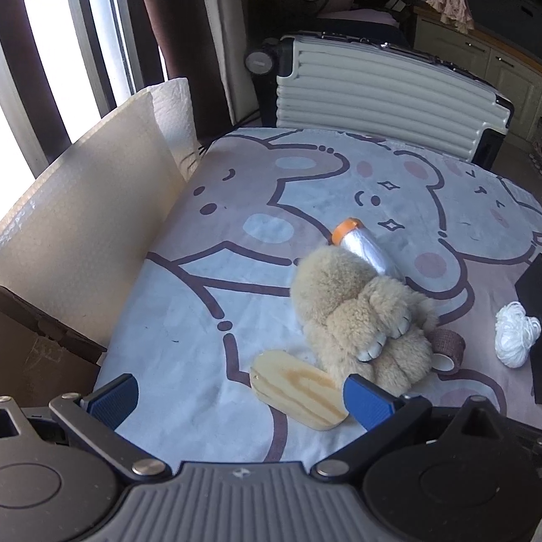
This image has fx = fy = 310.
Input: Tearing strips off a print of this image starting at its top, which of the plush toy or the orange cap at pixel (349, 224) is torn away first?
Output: The orange cap
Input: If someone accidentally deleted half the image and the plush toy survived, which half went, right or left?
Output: Left
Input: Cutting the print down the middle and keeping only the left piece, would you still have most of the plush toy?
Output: No
